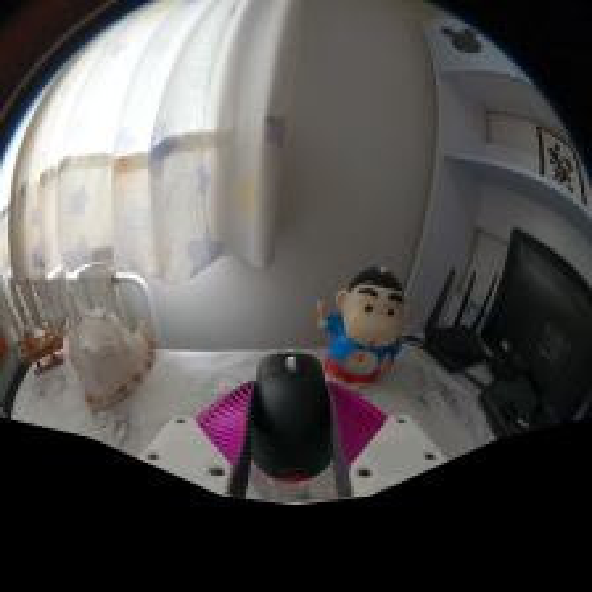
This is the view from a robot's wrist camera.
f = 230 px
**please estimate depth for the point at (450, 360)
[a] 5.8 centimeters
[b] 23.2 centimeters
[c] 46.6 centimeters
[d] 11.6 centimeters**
c

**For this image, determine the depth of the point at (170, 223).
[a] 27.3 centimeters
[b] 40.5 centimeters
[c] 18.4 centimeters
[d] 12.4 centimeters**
b

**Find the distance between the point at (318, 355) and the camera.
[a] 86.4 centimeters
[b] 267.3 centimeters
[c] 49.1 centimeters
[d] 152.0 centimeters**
c

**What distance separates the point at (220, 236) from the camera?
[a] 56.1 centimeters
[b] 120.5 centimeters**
a

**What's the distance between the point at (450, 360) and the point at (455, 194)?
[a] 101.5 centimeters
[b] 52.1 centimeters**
b

